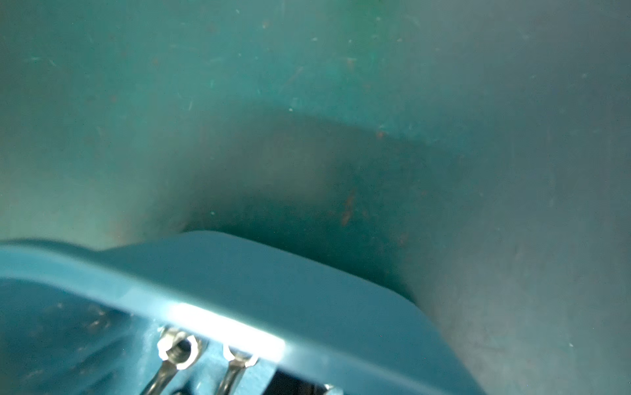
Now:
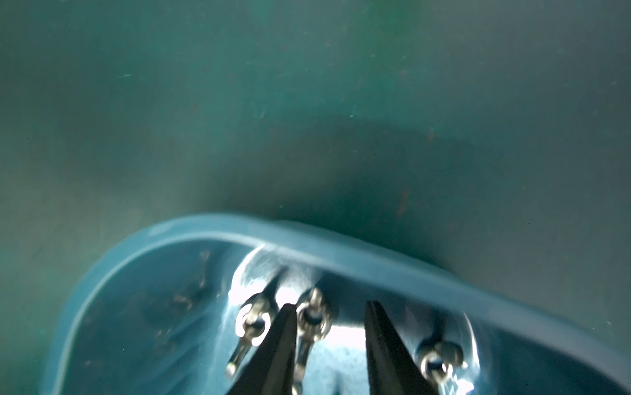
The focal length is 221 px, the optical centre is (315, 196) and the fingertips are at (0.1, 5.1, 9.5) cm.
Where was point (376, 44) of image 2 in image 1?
[319, 26]
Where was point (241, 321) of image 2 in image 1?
[162, 348]
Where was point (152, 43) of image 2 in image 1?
[63, 20]
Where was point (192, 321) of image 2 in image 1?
[110, 342]
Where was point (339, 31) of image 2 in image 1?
[278, 10]
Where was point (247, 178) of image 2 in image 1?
[174, 181]
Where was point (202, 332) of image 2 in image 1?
[121, 356]
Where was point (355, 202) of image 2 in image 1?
[295, 210]
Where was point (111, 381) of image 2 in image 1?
out of view
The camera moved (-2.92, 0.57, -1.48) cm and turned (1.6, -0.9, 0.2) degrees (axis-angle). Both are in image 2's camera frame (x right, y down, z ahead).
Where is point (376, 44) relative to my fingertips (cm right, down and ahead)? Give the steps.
In image 1: (319, 26)
Lens distortion: small
With the camera's turn undone = (319, 26) rotated by (-1.6, 0.9, -0.2) degrees = (322, 36)
Parallax in x = 322 - 376 = -54 px
Pixels from centre = 322 - 315 = 7 px
Depth = (focal length × move right - pixels from centre × move ahead) / parallax = (221 × (-2.92) - 7 × (-1.48)) / (-54) = (-645.32 - (-10.36)) / (-54) = -634.96 / (-54) = 11.8 cm
Right of the camera ≈ 3.2 cm
Down from the camera ≈ -7.5 cm
From the fingertips = (right, down, depth) - fingertips = (3.2, -7.5, 11.8) - (0.1, 5.1, 9.5) = (3.1, -12.6, 2.3) cm
If I closed now, would that point be between the fingertips? no
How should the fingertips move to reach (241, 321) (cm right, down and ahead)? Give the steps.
In image 1: (162, 348)
Lens distortion: small
With the camera's turn undone = (162, 348) rotated by (-1.6, 0.9, -0.2) degrees = (165, 356)
Parallax in x = 165 - 241 = -76 px
Pixels from centre = 165 - 315 = -150 px
Depth = (focal length × move right - pixels from centre × move ahead) / parallax = (221 × (-2.92) - (-150) × (-1.48)) / (-76) = (-645.32 - 222) / (-76) = -867.32 / (-76) = 11.4 cm
Right of the camera ≈ -3.8 cm
Down from the camera ≈ 6.0 cm
From the fingertips = (right, down, depth) - fingertips = (-3.8, 6.0, 11.4) - (0.1, 5.1, 9.5) = (-3.9, 0.9, 1.9) cm
If I closed now, would that point be between the fingertips? maybe
